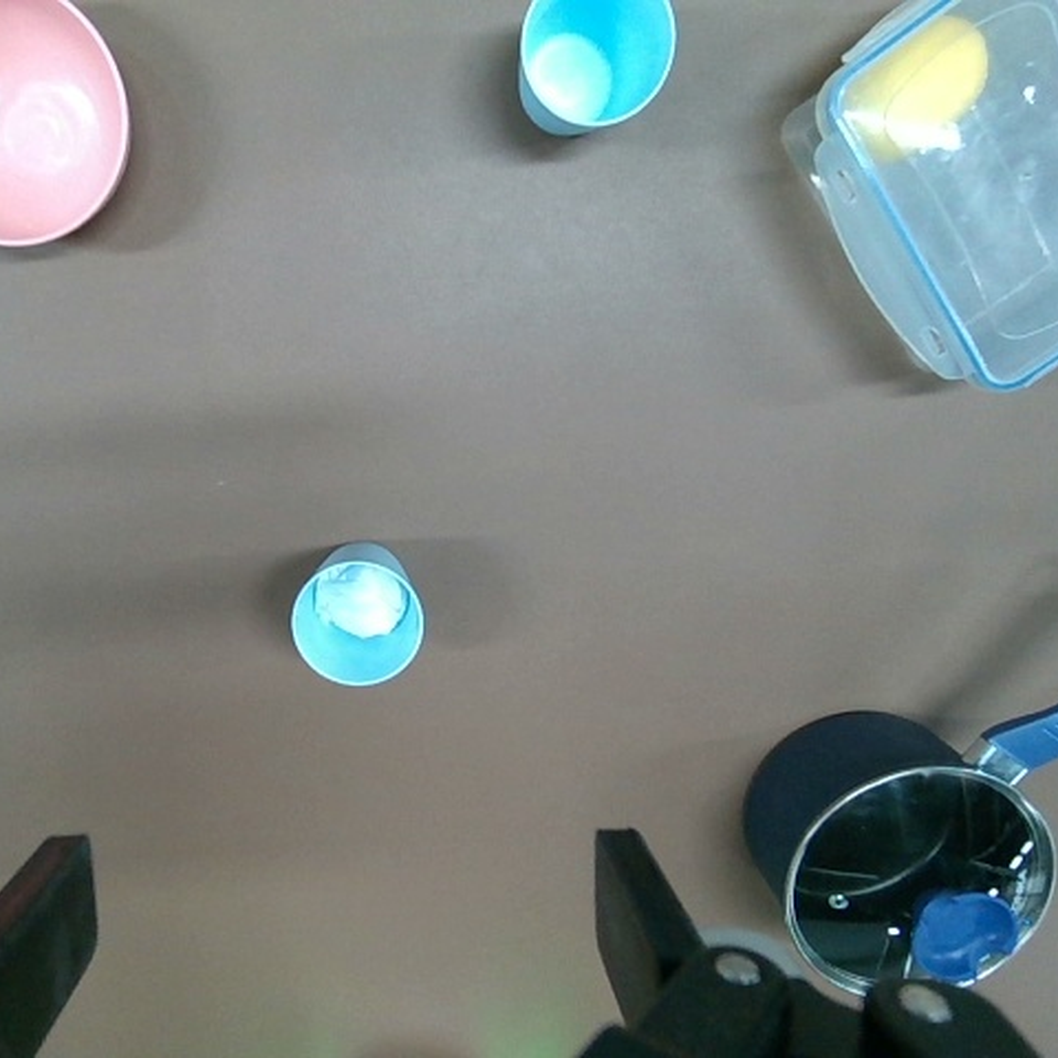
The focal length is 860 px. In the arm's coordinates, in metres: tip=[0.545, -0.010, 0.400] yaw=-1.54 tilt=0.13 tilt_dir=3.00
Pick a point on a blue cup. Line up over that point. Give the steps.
Blue cup: at (358, 616)
Where the gripper would land: (394, 471)
Gap right in the picture ≈ -0.025 m
Gap up in the picture ≈ -0.091 m
Picture right, in the arm's axes = (cos(yaw), sin(yaw)) = (cos(-1.54), sin(-1.54)) = (0.031, -1.000)
Picture up, in the arm's axes = (-sin(yaw), cos(yaw)) = (1.000, 0.031)
Move = gap right * picture right + gap up * picture up = -0.025 * (0.031, -1.000) + (-0.091) * (1.000, 0.031) = (-0.092, 0.022) m
Target = tip + move = (0.545, -0.010) + (-0.092, 0.022) = (0.453, 0.012) m
Length of the move = sqrt((-0.092)^2 + 0.022^2) = 0.095 m
Lined up to begin with (within 0.02 m)? 0.095 >= 0.02, so no
